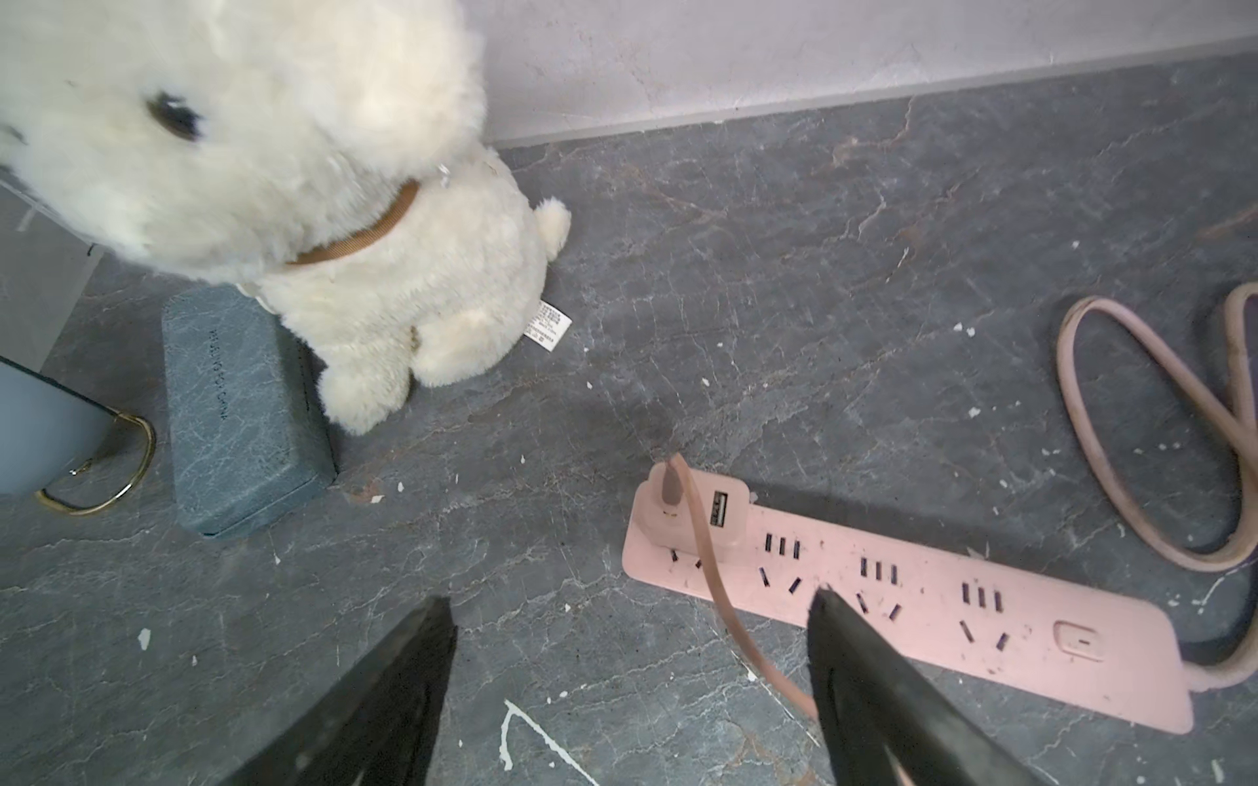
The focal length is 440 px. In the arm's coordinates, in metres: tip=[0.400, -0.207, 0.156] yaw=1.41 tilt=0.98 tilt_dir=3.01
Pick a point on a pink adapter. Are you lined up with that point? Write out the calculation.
Pink adapter: at (688, 510)
Going straight down, the gripper lands at: (642, 630)
Error right in the picture ≈ 0.020 m
Error up in the picture ≈ 0.038 m
Picture right, in the arm's axes = (cos(yaw), sin(yaw)) = (cos(1.41), sin(1.41)) = (0.160, 0.987)
Picture up, in the arm's axes = (-sin(yaw), cos(yaw)) = (-0.987, 0.160)
Move = error right * picture right + error up * picture up = 0.020 * (0.160, 0.987) + 0.038 * (-0.987, 0.160) = (-0.034, 0.026) m
Goal = tip + move = (0.400, -0.207) + (-0.034, 0.026) = (0.366, -0.181) m
Length of the move = sqrt((-0.034)^2 + 0.026^2) = 0.043 m
Lined up (within 0.02 m)? 0.043 >= 0.02, so no
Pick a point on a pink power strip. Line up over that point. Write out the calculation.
Pink power strip: at (920, 600)
Going straight down, the gripper lands at: (642, 630)
Error right in the picture ≈ 0.122 m
Error up in the picture ≈ 0.010 m
Picture right, in the arm's axes = (cos(yaw), sin(yaw)) = (cos(1.41), sin(1.41)) = (0.160, 0.987)
Picture up, in the arm's axes = (-sin(yaw), cos(yaw)) = (-0.987, 0.160)
Move = error right * picture right + error up * picture up = 0.122 * (0.160, 0.987) + 0.010 * (-0.987, 0.160) = (0.010, 0.122) m
Goal = tip + move = (0.400, -0.207) + (0.010, 0.122) = (0.410, -0.085) m
Length of the move = sqrt(0.010^2 + 0.122^2) = 0.122 m
Lined up to begin with (within 0.02 m)? 0.122 >= 0.02, so no
